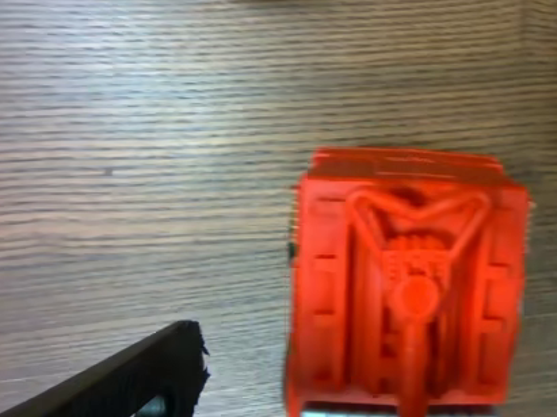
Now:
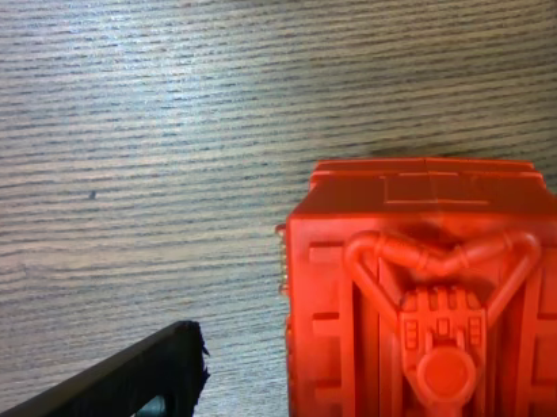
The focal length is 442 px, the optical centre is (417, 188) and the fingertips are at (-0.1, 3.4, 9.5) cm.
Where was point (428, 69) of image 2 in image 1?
[414, 78]
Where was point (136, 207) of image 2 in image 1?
[147, 185]
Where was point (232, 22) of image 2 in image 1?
[246, 27]
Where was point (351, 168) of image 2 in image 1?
[346, 153]
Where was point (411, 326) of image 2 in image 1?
[392, 261]
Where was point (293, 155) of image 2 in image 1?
[292, 145]
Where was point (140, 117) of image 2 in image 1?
[157, 104]
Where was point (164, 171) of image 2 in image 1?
[175, 153]
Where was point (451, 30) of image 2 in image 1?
[434, 46]
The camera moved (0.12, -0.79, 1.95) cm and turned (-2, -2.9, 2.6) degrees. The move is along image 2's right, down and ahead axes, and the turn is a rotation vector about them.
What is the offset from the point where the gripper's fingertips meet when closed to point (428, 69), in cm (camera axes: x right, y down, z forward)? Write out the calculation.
Match in image 1: (414, 78)
Lens distortion: small
With the camera's turn undone = (414, 78) rotated by (2, 2.9, -2.6) degrees = (431, 61)
Disparity in y = 61 - 69 = -8 px, too small to triangulate
Estimated depth ≈ 12.2 cm
Right of the camera = (x - centre x) × depth / focal length = (428 - 417) × 12.2 / 442 = 0.3 cm
Down from the camera = (y - centre y) × depth / focal length = (69 - 188) × 12.2 / 442 = -3.3 cm
From the fingertips = (right, down, depth) - fingertips = (0.3, -3.3, 12.2) - (-0.1, 3.4, 9.5) = (0.4, -6.7, 2.7) cm
Between the fingers? no
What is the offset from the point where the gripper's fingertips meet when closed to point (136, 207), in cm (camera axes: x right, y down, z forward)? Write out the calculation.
Match in image 1: (147, 185)
Lens distortion: small
With the camera's turn undone = (147, 185) rotated by (2, 2.9, -2.6) degrees = (177, 181)
Disparity in x = 177 - 136 = 41 px
Pixels from centre = 177 - 417 = -240 px
Depth = (focal length × move right - pixels from centre × move ahead) / disparity = (442 × 0.12 - (-240) × 1.95) / 41 = (53.04 - (-468)) / 41 = 521.04 / 41 = 12.7 cm
Right of the camera = (x - centre x) × depth / focal length = (136 - 417) × 12.7 / 442 = -8.1 cm
Down from the camera = (y - centre y) × depth / focal length = (207 - 188) × 12.7 / 442 = 0.5 cm
From the fingertips = (right, down, depth) - fingertips = (-8.1, 0.5, 12.7) - (-0.1, 3.4, 9.5) = (-8.0, -2.9, 3.2) cm
Between the fingers? no
